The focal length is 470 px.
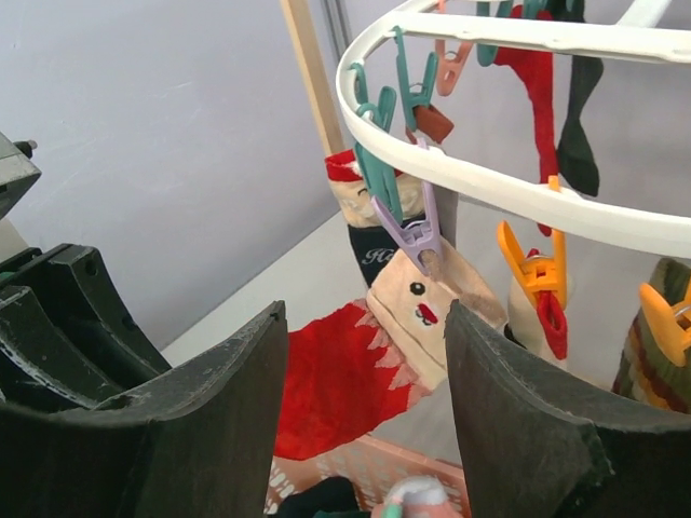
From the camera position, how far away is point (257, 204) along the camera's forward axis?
35.20 inches

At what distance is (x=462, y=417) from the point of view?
0.12m

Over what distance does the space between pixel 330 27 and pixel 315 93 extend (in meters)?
0.46

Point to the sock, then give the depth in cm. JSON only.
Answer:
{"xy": [402, 324], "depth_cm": 25.4}

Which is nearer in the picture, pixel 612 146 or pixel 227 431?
pixel 227 431

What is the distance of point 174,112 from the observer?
28.78 inches

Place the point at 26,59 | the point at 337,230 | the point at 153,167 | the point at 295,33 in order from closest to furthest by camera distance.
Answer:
the point at 295,33, the point at 26,59, the point at 153,167, the point at 337,230

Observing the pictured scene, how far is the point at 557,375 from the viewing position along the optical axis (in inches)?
3.44

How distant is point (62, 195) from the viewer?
0.66m

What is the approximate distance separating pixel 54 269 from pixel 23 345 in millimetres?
42

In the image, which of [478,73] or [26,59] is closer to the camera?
[26,59]

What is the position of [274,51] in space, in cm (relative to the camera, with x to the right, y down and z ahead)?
(-12.2, -36.1, 81.4)

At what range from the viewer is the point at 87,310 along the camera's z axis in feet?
0.72

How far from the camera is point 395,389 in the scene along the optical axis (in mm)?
255

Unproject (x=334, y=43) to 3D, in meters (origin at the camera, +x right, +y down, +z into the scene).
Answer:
(-0.021, -0.410, 0.886)

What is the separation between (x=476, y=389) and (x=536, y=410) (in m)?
0.04

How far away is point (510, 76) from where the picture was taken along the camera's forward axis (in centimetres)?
70.6

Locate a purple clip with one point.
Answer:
(420, 231)

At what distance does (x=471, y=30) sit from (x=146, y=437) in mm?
275
